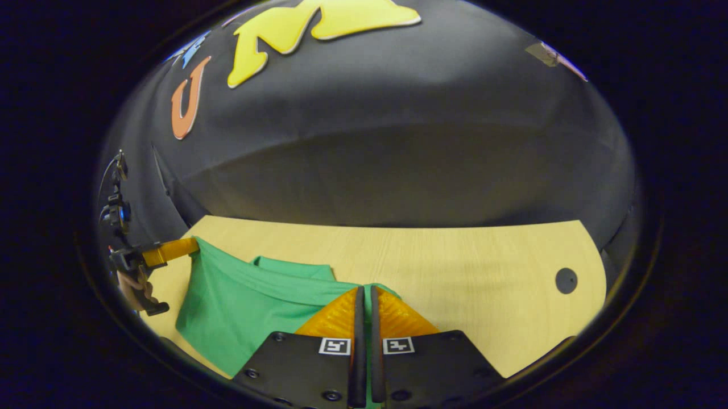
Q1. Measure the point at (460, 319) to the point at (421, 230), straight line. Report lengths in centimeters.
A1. Approx. 17.3 cm.

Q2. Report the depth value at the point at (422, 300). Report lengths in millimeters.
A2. Approx. 177 mm.

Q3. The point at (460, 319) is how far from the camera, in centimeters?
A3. Approx. 14.2 cm.

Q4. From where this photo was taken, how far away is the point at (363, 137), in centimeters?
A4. Approx. 21.1 cm.

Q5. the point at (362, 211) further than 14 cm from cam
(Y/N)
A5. Y.

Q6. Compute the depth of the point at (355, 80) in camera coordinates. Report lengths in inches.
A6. Approx. 6.3 in.

